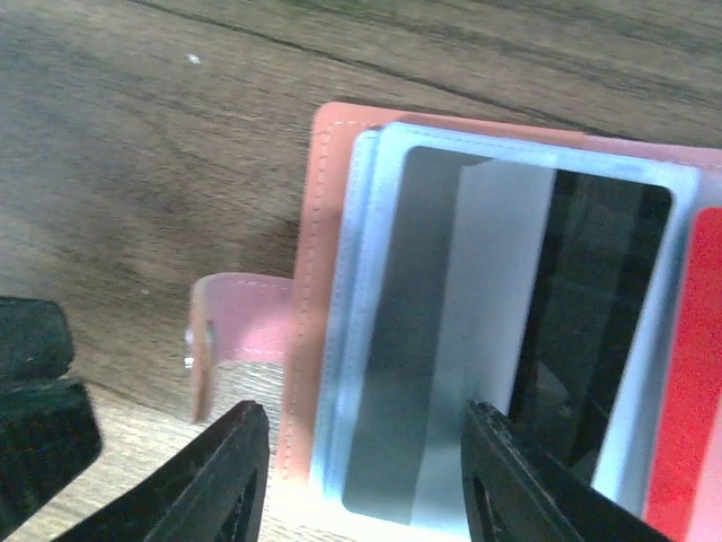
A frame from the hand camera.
The distance from the camera to the point at (x=527, y=373) is 9.4 centimeters.
From the point at (x=527, y=373) to the point at (x=656, y=495) it is 3.9 centimeters.
Relative to the camera, the point at (x=656, y=495) sits at a depth of 9.4 centimeters.
